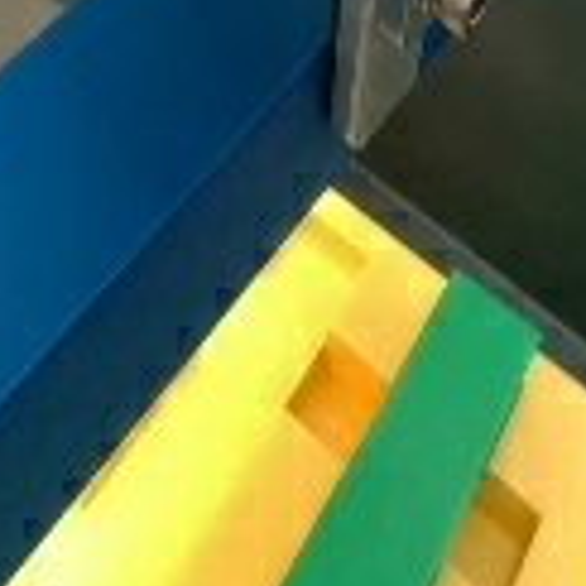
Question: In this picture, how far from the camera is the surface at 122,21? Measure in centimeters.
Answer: 12.1 cm

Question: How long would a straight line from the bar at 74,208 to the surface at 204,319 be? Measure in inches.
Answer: 1.3 in

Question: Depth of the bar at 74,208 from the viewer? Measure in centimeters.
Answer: 10.5 cm

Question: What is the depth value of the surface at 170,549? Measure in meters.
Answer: 0.277 m

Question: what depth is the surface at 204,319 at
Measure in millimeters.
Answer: 131 mm

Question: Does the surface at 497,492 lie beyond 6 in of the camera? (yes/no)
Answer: yes

